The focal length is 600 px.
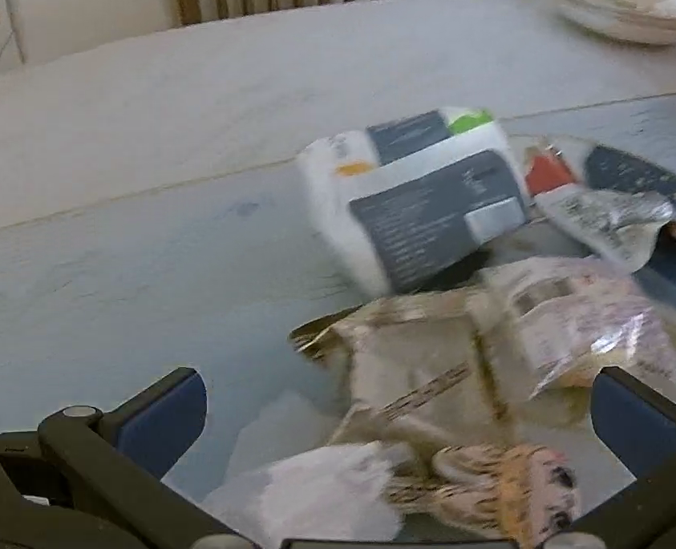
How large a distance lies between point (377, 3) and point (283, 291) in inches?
17.88

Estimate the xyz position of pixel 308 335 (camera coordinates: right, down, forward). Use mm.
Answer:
(-12, 25, 248)

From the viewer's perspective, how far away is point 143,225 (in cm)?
36.4

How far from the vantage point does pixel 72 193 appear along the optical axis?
39.4cm

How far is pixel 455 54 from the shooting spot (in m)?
0.527

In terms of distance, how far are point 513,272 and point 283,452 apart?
0.419ft

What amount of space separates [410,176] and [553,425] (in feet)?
0.468

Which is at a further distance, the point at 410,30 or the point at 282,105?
the point at 410,30

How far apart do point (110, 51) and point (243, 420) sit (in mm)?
478

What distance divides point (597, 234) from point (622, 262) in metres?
0.023

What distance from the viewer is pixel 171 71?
52.6 centimetres

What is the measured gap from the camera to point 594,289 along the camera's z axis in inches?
9.48

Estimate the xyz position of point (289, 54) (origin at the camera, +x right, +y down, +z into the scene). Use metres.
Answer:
(-0.048, -0.205, 0.539)

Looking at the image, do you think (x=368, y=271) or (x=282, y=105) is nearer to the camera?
(x=368, y=271)

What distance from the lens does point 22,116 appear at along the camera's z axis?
0.489m

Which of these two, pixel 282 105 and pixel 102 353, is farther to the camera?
pixel 282 105

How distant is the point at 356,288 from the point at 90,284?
0.154 metres

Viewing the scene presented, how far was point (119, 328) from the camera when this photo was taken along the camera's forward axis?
304mm

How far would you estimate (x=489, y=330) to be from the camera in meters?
0.255

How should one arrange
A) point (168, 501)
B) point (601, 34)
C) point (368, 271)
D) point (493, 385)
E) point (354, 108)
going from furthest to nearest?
point (601, 34), point (354, 108), point (368, 271), point (493, 385), point (168, 501)

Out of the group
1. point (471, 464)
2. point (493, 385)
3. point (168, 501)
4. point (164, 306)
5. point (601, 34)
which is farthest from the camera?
point (601, 34)

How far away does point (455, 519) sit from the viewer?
0.190m

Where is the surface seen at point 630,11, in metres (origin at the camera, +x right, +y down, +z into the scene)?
(0.283, -0.256, 0.497)
